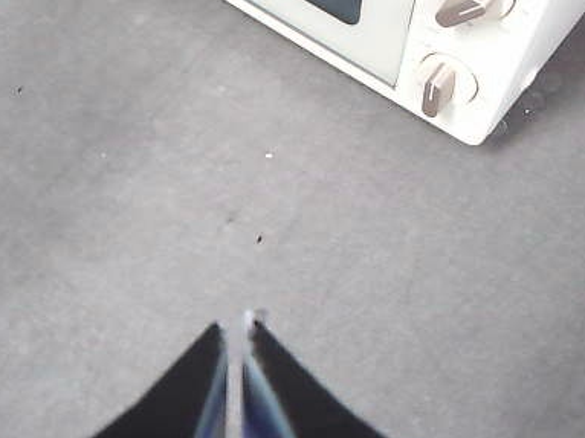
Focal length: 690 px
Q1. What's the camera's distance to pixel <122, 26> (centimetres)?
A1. Approximately 52 centimetres

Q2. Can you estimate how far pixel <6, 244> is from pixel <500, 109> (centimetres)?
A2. Approximately 33 centimetres

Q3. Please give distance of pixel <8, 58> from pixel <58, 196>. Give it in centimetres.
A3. Approximately 13 centimetres

